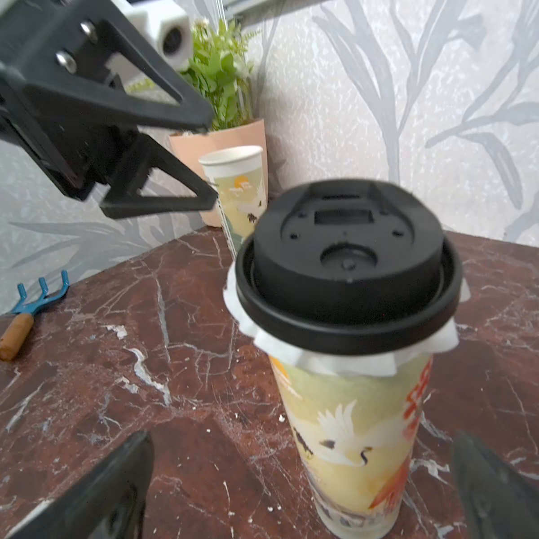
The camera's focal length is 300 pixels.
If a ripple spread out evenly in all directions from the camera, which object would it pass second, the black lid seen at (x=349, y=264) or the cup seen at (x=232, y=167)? The cup
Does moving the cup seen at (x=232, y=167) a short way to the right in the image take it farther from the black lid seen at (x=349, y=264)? No
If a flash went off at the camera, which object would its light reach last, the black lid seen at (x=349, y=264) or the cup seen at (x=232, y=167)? The cup
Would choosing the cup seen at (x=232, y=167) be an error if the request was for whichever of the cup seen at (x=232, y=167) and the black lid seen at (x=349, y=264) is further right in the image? Yes
